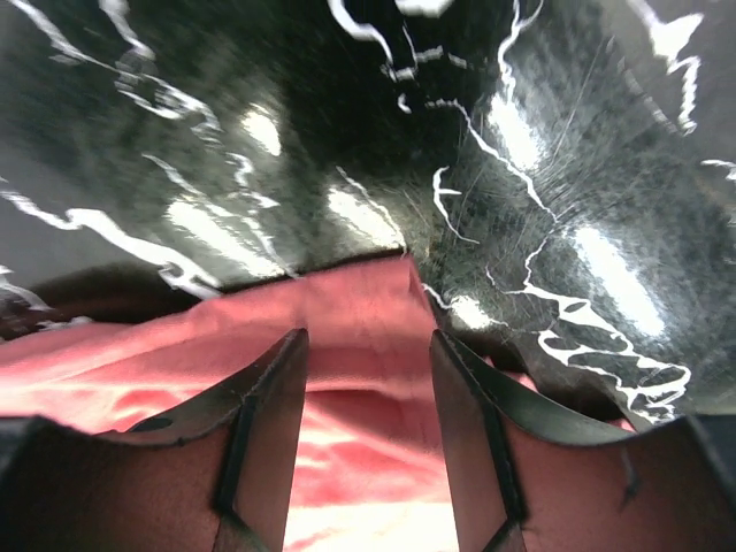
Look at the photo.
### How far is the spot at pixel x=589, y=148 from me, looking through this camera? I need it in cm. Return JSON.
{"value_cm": 11.0}

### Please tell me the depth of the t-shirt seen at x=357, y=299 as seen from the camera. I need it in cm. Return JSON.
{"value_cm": 14.4}

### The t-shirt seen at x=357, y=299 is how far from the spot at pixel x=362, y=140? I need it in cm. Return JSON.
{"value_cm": 5.2}

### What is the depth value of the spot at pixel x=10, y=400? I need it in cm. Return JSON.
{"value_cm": 17.1}

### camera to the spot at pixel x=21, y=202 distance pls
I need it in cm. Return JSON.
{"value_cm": 12.5}

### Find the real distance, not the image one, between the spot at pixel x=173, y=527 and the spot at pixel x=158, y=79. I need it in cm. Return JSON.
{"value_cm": 9.2}

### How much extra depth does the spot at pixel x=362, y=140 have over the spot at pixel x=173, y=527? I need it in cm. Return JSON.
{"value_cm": 5.3}

